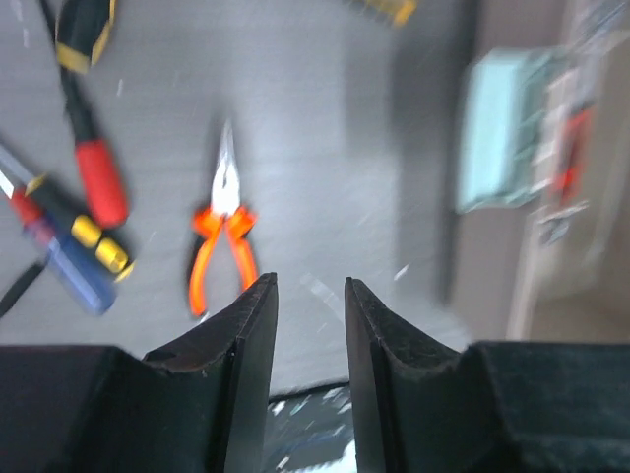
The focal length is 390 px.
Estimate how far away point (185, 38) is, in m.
0.25
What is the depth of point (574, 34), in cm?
20.8
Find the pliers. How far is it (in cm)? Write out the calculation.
Pixel: (226, 212)
Edge pixels: (193, 219), (255, 219)
Apparent span = 255 - 193 = 62 px
Actual span ~ 4.6 cm
Distance = focal length * actual span / apparent span = 390 * 4.6 / 62 = 28.9 cm
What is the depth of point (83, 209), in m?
0.27
